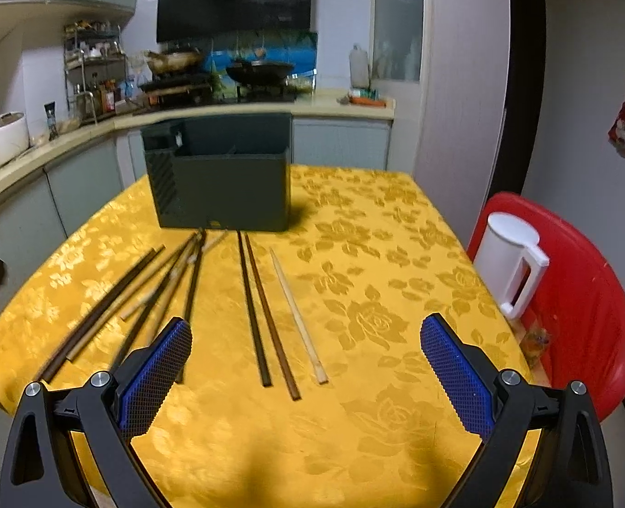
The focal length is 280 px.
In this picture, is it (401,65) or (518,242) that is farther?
(401,65)

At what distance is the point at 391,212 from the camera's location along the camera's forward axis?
18.52 inches

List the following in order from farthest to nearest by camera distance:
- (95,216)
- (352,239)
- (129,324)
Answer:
(95,216)
(352,239)
(129,324)

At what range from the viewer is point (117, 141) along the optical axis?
3.204 ft

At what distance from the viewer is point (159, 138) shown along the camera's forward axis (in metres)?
0.326

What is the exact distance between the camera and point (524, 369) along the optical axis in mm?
212

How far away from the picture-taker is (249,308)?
11.03 inches

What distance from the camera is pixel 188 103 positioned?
3.451 feet

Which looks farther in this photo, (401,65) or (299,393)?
(401,65)

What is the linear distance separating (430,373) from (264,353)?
15.0 cm

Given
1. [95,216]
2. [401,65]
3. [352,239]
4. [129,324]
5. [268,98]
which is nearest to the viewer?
[129,324]

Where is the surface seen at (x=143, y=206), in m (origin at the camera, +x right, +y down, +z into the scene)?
(-0.325, -0.088, 0.470)

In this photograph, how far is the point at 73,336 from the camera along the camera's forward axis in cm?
21.5

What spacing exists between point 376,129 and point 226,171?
2.760 ft

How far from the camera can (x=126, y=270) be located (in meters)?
0.317

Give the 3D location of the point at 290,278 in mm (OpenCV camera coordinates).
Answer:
(-25, 28, 326)

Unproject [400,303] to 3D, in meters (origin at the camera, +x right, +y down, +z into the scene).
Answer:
(0.096, 0.055, 0.298)

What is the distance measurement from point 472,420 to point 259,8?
5.295 ft

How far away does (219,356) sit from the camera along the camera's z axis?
0.764 feet

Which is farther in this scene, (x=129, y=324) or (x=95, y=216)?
(x=95, y=216)

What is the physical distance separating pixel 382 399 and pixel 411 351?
5.9 centimetres

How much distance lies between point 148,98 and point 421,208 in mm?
1582

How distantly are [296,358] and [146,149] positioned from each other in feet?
1.128
